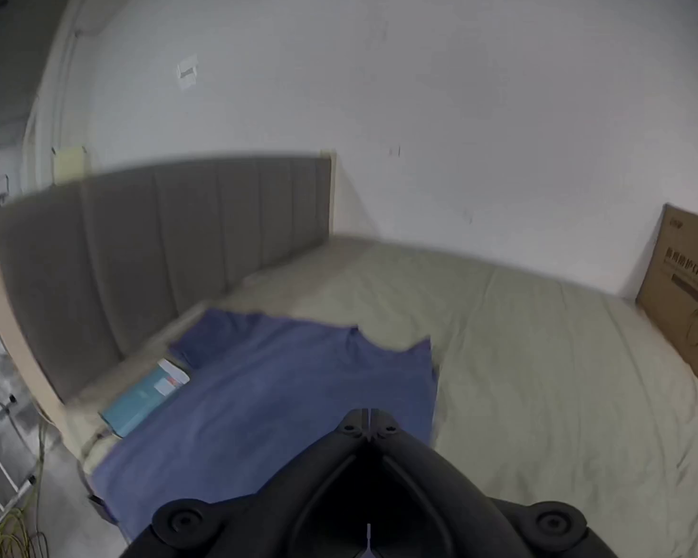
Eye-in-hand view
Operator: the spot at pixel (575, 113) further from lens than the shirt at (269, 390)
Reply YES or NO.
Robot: YES.
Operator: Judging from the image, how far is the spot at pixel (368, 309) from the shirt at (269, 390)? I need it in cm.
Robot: Roughly 30.3 cm.
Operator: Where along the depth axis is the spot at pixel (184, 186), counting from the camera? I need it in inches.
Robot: Roughly 18.7 in.
